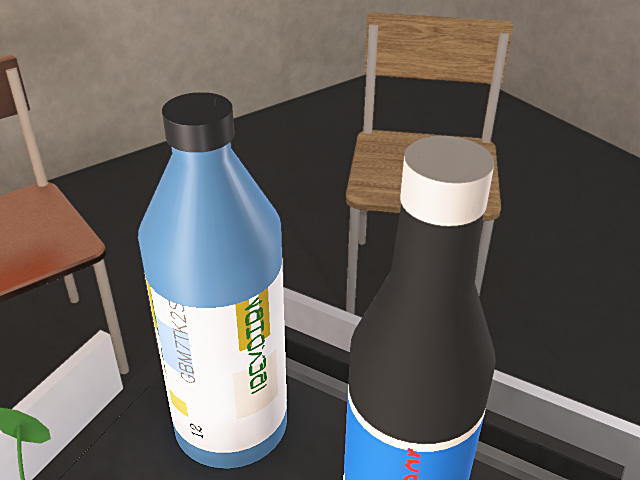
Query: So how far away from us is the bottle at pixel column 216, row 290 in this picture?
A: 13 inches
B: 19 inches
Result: A
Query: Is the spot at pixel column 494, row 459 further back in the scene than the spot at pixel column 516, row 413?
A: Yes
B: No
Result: B
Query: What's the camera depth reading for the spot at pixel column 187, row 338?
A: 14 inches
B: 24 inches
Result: A
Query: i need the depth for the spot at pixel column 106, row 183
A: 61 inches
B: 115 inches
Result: B
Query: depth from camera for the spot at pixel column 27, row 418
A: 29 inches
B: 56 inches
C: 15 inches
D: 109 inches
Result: A
